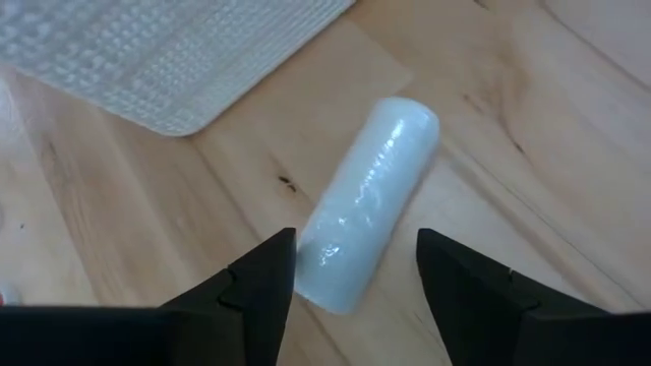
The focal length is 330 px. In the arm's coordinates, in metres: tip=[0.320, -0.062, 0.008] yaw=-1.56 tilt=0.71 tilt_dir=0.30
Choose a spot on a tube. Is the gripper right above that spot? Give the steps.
Tube: at (368, 199)
Going straight down, the gripper lands at: (360, 243)
Error right in the picture ~ 0.003 m
Error up in the picture ~ 0.015 m
Picture right, in the arm's axes = (cos(yaw), sin(yaw)) = (cos(-1.56), sin(-1.56)) = (0.011, -1.000)
Picture up, in the arm's axes = (-sin(yaw), cos(yaw)) = (1.000, 0.011)
Move = error right * picture right + error up * picture up = 0.003 * (0.011, -1.000) + 0.015 * (1.000, 0.011) = (0.015, -0.003) m
Goal = tip + move = (0.320, -0.062) + (0.015, -0.003) = (0.335, -0.065) m
Length of the move = sqrt(0.015**2 + (-0.003)**2) = 0.015 m
Lined up (within 0.02 m)? 0.015 < 0.02, so yes
